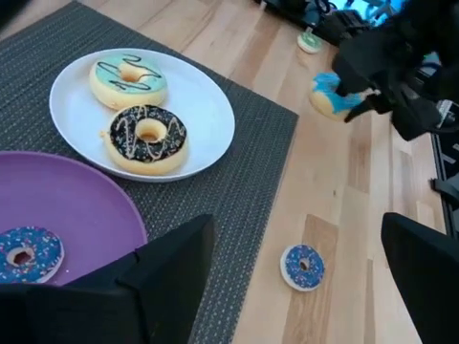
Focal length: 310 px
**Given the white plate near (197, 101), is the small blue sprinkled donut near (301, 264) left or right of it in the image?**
right

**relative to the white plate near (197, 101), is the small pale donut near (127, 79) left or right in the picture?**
left

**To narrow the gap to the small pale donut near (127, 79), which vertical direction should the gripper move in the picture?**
up

